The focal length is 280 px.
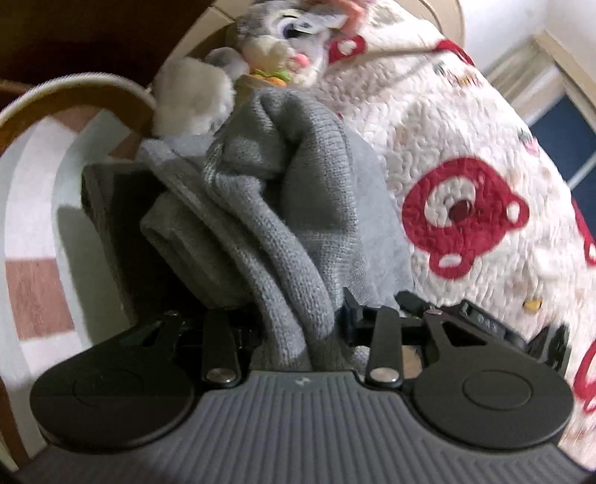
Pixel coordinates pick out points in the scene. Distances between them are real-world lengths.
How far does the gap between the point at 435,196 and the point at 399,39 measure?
0.366 meters

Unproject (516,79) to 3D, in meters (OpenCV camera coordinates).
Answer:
(1.933, -1.374, 1.623)

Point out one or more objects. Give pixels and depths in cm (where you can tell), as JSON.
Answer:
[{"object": "quilt", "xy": [466, 156], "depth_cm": 45.8}, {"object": "grey knitted sweater", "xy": [283, 231]}]

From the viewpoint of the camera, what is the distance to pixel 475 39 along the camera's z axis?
1251mm

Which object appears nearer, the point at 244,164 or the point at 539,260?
the point at 244,164

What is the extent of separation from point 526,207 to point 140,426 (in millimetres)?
604

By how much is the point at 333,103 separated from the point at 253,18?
24.7 centimetres

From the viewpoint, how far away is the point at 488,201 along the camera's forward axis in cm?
43.6

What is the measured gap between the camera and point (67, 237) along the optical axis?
0.633 ft

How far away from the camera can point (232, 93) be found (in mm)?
314

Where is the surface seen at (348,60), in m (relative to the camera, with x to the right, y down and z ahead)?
(0.107, -0.378, 0.521)

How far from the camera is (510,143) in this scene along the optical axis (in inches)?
17.11

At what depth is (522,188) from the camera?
1.366 feet

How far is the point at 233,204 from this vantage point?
0.104 metres

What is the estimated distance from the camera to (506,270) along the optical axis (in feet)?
1.351

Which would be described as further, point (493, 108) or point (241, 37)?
point (493, 108)

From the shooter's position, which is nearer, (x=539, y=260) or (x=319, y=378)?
(x=319, y=378)

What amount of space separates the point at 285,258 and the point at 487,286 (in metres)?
0.488
